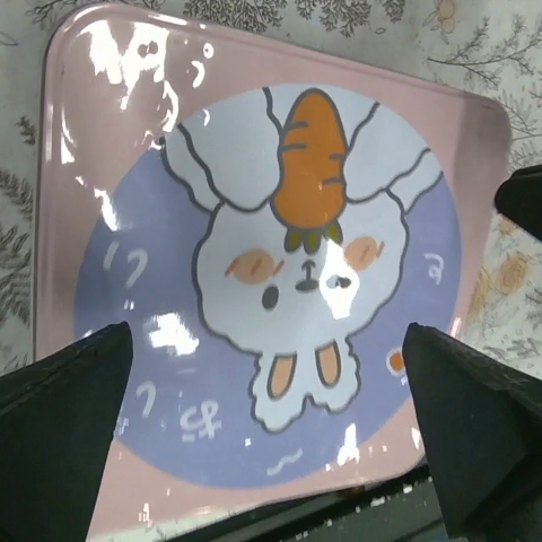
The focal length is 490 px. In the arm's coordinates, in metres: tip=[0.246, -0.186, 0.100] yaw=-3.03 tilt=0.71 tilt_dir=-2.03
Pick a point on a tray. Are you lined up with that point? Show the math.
Tray: at (271, 175)
Spot straight below the gripper: (233, 305)
Error right in the image ≈ 0.014 m
Error up in the image ≈ 0.046 m
Image right, in the arm's axes = (cos(yaw), sin(yaw)) = (cos(-3.03), sin(-3.03)) = (-0.994, -0.111)
Image up, in the arm's axes = (-sin(yaw), cos(yaw)) = (0.111, -0.994)
Move = error right × image right + error up × image up = 0.014 × (-0.994, -0.111) + 0.046 × (0.111, -0.994) = (-0.009, -0.047) m
Target = tip + move = (0.246, -0.186) + (-0.009, -0.047) = (0.237, -0.233) m
Length of the move = √((-0.009)² + (-0.047)²) = 0.048 m
Lined up (within 0.02 m)? 0.048 ≥ 0.02, so no
